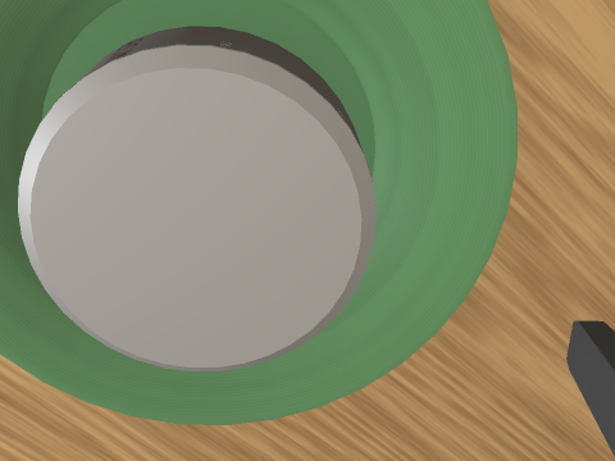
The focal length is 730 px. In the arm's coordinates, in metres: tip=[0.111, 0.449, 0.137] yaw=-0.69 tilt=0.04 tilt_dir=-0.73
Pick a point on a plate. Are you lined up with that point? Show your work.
Plate: at (397, 103)
Where the gripper would land: (245, 197)
Gap right in the picture: about 0.040 m
Gap up in the picture: about 0.013 m
Picture right, in the arm's axes = (cos(yaw), sin(yaw)) = (cos(-0.69), sin(-0.69)) = (0.771, -0.637)
Picture up, in the arm's axes = (-sin(yaw), cos(yaw)) = (0.637, 0.771)
Move = gap right * picture right + gap up * picture up = 0.040 * (0.771, -0.637) + 0.013 * (0.637, 0.771) = (0.039, -0.015) m
Goal = tip + move = (0.111, 0.449) + (0.039, -0.015) = (0.150, 0.434) m
Distance to move = sqrt(0.039^2 + (-0.015)^2) = 0.042 m
Lined up (within 0.02 m)? 0.042 >= 0.02, so no
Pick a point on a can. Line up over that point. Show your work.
Can: at (199, 201)
Where the gripper would land: (245, 197)
Gap right in the picture: about -0.011 m
Gap up in the picture: about -0.001 m
Picture right, in the arm's axes = (cos(yaw), sin(yaw)) = (cos(-0.69), sin(-0.69)) = (0.771, -0.637)
Picture up, in the arm's axes = (-sin(yaw), cos(yaw)) = (0.637, 0.771)
Move = gap right * picture right + gap up * picture up = -0.011 * (0.771, -0.637) + (-0.001) * (0.637, 0.771) = (-0.009, 0.006) m
Goal = tip + move = (0.111, 0.449) + (-0.009, 0.006) = (0.102, 0.455) m
Distance to move = sqrt((-0.009)^2 + 0.006^2) = 0.011 m
Lined up before moving (within 0.02 m)? 0.011 < 0.02, so yes
